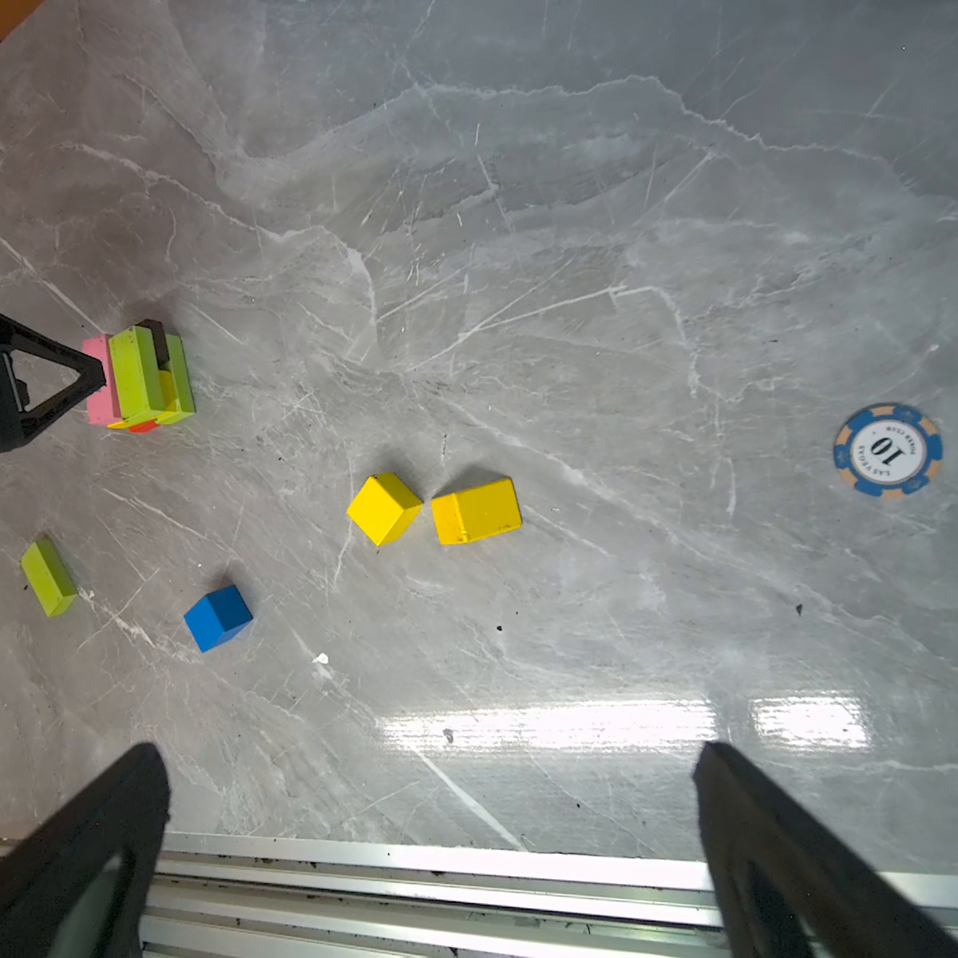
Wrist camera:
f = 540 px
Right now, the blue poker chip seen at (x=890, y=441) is 27 cm from the gripper tips.
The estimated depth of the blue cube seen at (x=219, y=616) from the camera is 39 cm.
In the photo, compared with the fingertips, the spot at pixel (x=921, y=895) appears lower.
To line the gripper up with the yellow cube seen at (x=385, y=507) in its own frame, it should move 2 cm left and 8 cm down.
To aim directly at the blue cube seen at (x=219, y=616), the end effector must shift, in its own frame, down.
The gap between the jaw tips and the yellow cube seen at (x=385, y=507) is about 23 cm.
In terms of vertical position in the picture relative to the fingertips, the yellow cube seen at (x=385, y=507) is further up.
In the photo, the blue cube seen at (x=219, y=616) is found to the left of the gripper.
